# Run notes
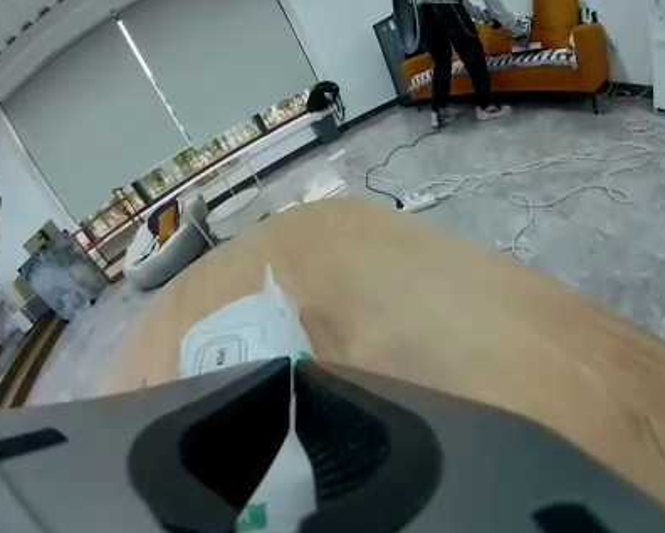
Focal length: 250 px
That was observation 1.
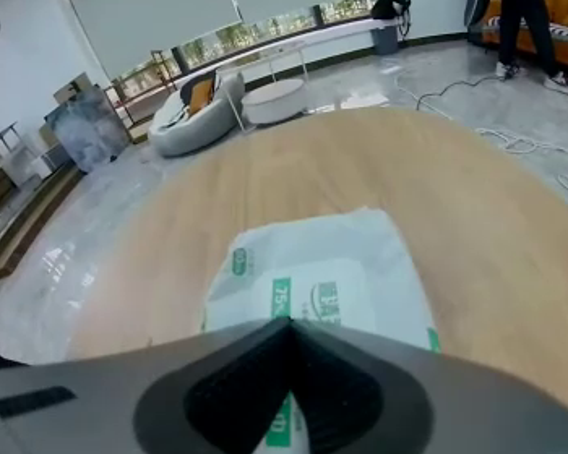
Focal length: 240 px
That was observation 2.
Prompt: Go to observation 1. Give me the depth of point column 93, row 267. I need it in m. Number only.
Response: 2.15

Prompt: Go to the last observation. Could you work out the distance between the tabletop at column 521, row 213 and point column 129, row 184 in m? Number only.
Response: 2.26

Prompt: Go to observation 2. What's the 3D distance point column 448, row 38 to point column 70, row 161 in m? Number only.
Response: 5.04

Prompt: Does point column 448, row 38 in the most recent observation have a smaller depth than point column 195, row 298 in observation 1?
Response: No

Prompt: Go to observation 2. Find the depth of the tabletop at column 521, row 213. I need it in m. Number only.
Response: 0.16

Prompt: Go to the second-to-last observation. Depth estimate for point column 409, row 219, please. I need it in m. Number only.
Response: 0.31

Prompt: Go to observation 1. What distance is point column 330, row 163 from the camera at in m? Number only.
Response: 2.23

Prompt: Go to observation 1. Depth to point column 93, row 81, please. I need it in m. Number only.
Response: 1.56

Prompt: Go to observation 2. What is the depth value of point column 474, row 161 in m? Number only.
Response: 0.21

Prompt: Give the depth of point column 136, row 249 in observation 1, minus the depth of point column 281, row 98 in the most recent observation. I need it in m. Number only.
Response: 0.41

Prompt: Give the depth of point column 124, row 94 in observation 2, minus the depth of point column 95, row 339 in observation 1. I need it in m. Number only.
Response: 0.99

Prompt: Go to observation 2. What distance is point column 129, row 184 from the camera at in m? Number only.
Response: 1.82

